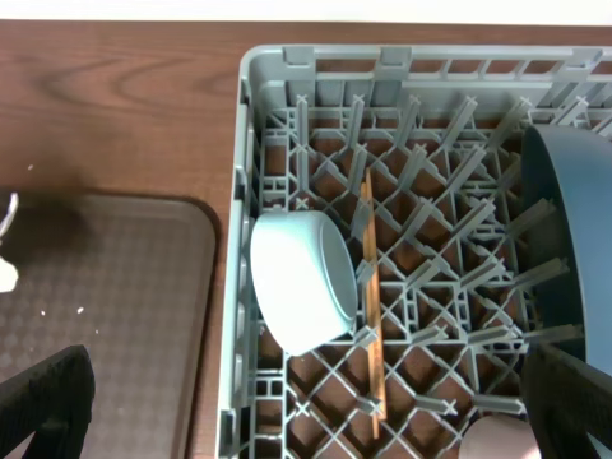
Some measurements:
proximity winner the spot at pixel (332,264) vs the spot at pixel (126,320): the spot at pixel (332,264)
proximity winner the spot at pixel (174,398) vs the spot at pixel (386,181): the spot at pixel (174,398)
the spot at pixel (389,310) z distance from camera: 15.2 in
the spot at pixel (369,58) depth: 16.0 in
the spot at pixel (165,394) distance from viewpoint: 15.0 in
